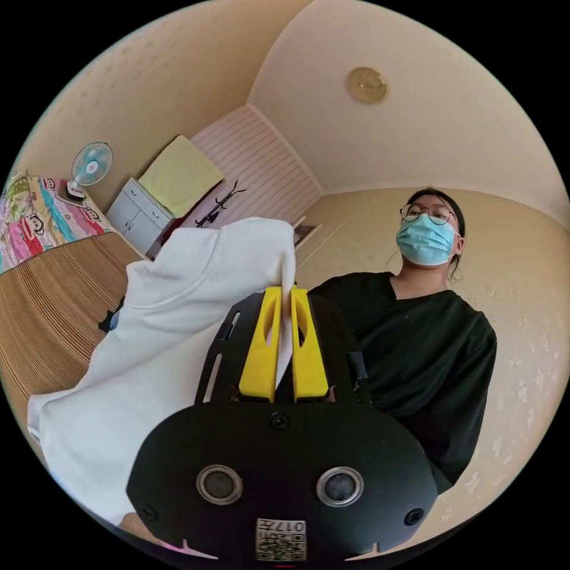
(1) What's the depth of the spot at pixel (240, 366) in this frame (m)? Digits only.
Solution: 0.07
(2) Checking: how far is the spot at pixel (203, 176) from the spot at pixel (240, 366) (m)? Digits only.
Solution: 2.69
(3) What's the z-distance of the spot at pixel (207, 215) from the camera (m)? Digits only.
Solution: 2.28
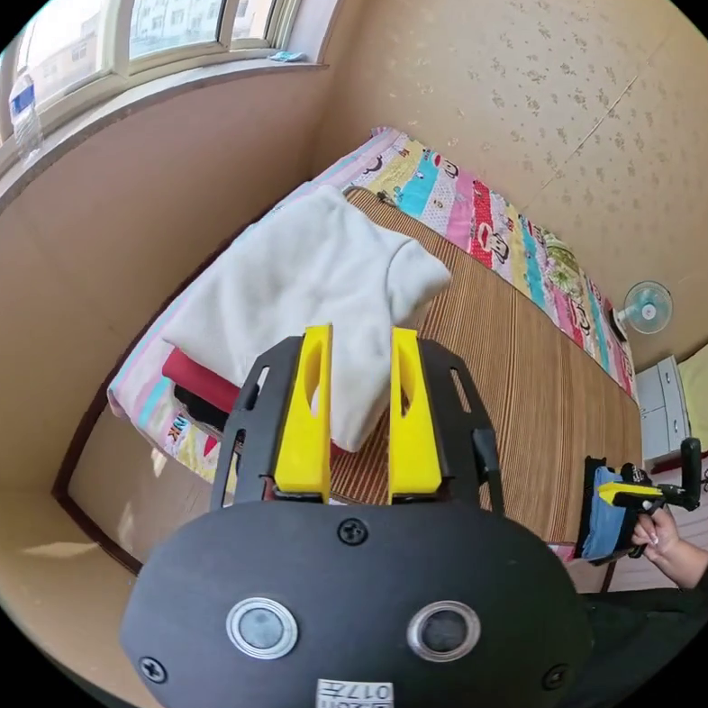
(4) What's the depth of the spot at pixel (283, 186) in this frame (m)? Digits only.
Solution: 1.32
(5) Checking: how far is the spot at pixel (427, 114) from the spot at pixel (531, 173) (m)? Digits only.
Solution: 0.67
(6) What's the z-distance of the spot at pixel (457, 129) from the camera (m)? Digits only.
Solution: 0.96
